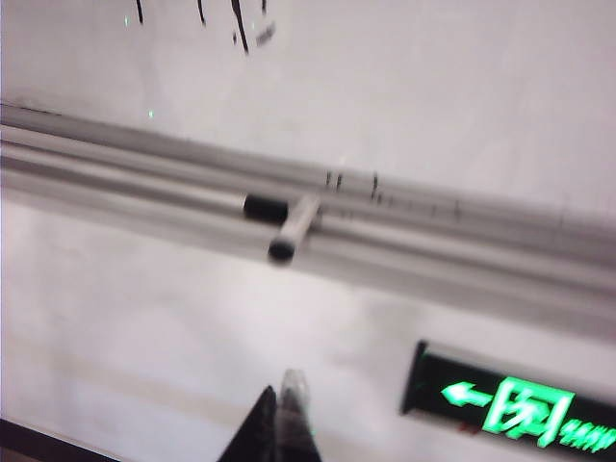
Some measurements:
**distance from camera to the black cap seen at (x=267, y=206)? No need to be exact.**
About 334 mm.

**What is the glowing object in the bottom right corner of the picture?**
An exit sign

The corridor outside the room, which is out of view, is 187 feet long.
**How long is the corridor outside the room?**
187 feet

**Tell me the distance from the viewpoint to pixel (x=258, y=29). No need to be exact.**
Somewhere near 309 mm.

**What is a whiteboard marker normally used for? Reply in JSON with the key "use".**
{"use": "writing or drawing on a whiteboard"}

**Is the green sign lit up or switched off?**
The green sign is lit up.

